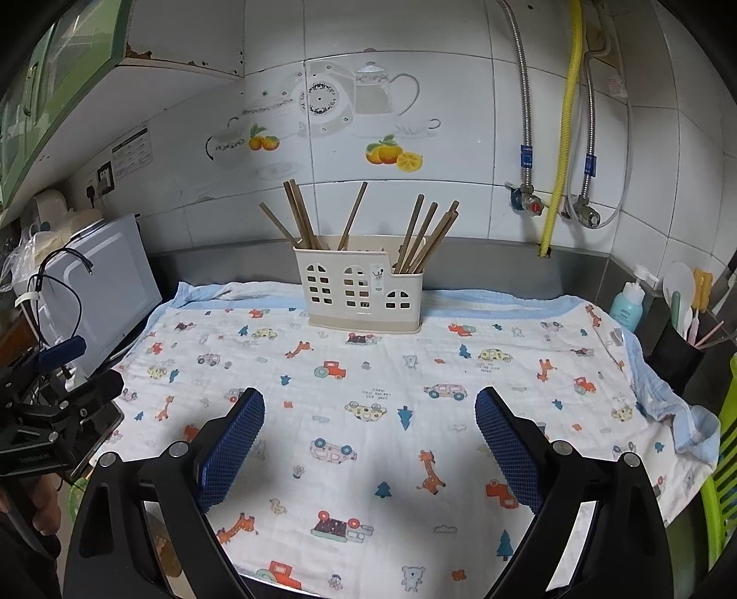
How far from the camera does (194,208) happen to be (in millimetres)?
527

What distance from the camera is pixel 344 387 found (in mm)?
371

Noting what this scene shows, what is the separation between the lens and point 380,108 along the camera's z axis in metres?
0.394

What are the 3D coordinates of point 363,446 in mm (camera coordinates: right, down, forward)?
(-5, 149, 295)

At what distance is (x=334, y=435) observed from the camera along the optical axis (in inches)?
12.19

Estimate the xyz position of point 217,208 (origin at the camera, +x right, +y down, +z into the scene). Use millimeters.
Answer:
(-327, -230, 525)

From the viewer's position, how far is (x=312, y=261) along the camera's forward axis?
1.363ft

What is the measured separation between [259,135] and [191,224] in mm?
272

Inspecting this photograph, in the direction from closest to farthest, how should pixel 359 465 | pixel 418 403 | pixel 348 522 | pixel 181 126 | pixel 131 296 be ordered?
1. pixel 348 522
2. pixel 359 465
3. pixel 418 403
4. pixel 181 126
5. pixel 131 296

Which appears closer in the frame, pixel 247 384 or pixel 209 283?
pixel 247 384

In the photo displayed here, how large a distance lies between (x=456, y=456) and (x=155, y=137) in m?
0.834

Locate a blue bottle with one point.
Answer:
(628, 304)

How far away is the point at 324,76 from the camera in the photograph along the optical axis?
364mm

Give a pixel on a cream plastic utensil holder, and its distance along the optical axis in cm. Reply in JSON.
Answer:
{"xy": [362, 290], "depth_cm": 42.5}

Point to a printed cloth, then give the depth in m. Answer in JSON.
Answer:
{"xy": [391, 368], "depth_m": 0.394}

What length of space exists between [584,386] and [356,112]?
1.897ft

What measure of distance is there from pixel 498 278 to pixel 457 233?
0.398 ft

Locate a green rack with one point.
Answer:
(723, 483)

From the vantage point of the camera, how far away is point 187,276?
23.51 inches

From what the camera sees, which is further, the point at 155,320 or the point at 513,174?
the point at 155,320

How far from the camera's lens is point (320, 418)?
32.9cm
